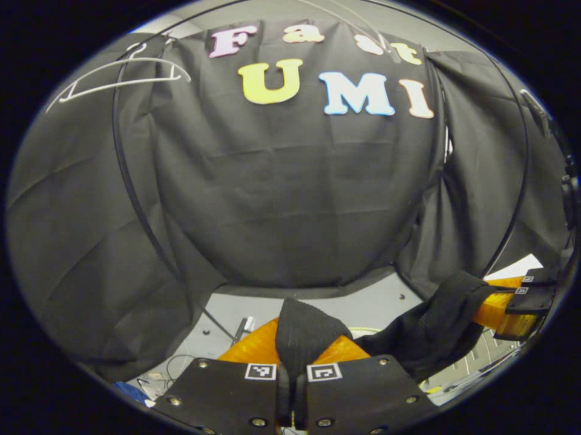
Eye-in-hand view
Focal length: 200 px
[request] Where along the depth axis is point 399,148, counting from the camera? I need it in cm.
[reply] 76.6
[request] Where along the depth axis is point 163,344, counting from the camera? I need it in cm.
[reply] 64.4
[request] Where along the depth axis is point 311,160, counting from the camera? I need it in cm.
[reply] 80.9
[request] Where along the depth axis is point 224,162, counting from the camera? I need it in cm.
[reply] 78.9
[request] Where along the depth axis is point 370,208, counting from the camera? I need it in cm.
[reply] 86.9
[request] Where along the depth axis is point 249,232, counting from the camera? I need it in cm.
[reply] 92.0
